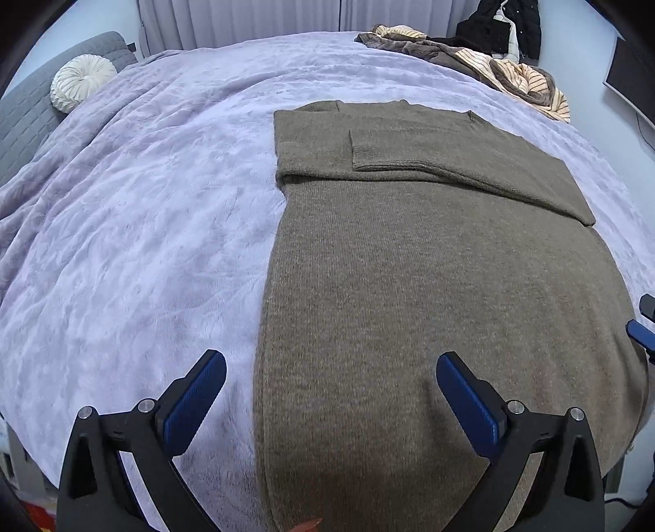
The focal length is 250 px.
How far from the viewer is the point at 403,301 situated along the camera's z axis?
0.151 m

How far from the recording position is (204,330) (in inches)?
5.75

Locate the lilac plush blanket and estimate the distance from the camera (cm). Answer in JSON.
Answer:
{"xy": [143, 225], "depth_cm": 20.2}

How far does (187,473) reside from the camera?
9.7 cm

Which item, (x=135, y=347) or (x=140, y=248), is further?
(x=140, y=248)

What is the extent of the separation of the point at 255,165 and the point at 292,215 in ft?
0.328

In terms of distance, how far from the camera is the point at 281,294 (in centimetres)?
15.2

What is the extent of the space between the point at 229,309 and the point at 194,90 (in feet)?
1.986

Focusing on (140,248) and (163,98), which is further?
(163,98)

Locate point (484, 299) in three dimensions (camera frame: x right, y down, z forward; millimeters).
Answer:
(104, 13, 148)

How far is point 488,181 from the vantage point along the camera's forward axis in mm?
206

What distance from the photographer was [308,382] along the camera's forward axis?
0.410 feet

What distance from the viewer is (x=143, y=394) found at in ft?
0.389

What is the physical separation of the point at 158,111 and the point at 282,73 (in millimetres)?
299

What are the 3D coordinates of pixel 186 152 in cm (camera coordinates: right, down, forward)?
(-19.2, -17.1, 26.7)

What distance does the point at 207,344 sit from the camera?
0.142 meters

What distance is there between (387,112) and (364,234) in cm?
24.6

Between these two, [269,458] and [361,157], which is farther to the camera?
[361,157]
